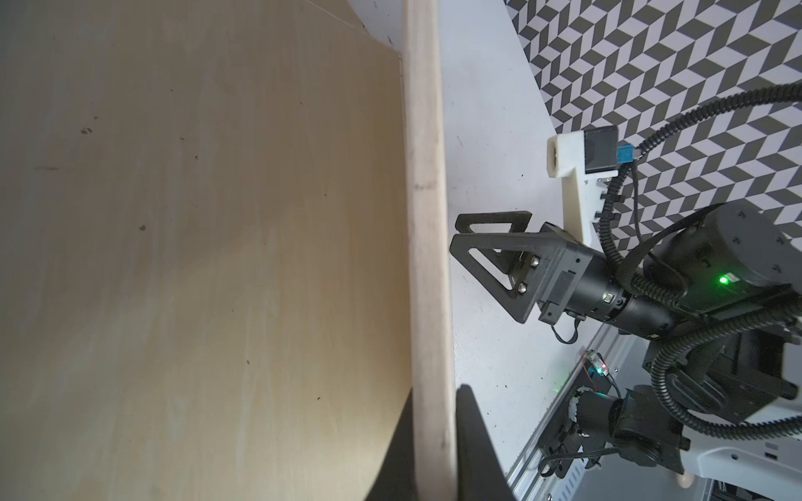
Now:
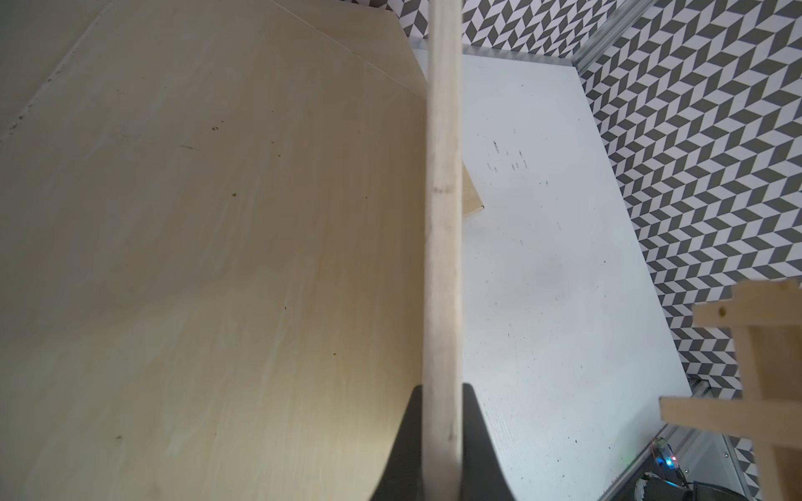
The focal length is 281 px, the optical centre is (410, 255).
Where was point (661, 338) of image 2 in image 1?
hidden
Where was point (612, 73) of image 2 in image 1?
out of view
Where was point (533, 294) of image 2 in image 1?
hidden
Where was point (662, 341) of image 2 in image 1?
hidden
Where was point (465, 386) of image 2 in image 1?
on the gripper
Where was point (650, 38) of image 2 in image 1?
out of view
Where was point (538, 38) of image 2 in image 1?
out of view
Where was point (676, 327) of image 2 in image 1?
hidden
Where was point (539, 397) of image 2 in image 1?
[464, 353]
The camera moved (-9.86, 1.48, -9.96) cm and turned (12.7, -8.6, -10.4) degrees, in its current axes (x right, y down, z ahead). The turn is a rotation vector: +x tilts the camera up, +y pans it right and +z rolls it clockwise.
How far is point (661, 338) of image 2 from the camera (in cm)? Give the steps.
In image 1: hidden, so can't triangulate
Estimated depth ≈ 59.7 cm
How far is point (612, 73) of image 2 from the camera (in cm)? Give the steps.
In image 1: out of view, so can't triangulate
Estimated depth ≈ 66.6 cm
